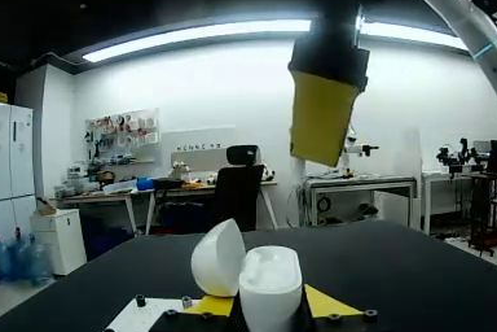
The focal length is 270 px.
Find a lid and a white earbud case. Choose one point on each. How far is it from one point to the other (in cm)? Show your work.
Lid: pixel (219, 260), depth ≈ 10.7 cm
White earbud case: pixel (269, 284), depth ≈ 10.1 cm
Gap across the image ≈ 2.2 cm
Depth gap = 10.7 - 10.1 = 0.6 cm
Distance = √(gap across the image² + depth gap²) = √(2.2² + 0.6²) = 2.3 cm
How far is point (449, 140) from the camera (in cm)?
303.9
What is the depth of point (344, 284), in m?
0.338
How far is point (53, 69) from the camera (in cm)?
256.0
